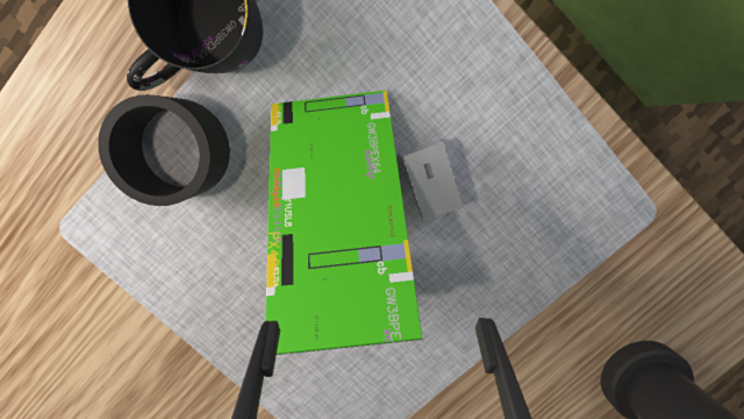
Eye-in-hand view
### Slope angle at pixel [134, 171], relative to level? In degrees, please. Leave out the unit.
90

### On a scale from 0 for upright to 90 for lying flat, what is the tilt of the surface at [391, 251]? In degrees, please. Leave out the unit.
52

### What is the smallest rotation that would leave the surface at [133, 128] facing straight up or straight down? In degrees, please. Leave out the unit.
90

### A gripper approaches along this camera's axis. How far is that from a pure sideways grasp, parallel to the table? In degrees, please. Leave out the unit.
77

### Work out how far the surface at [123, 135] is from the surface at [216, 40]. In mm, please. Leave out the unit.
118

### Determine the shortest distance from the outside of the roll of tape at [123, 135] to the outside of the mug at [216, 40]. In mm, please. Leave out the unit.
4

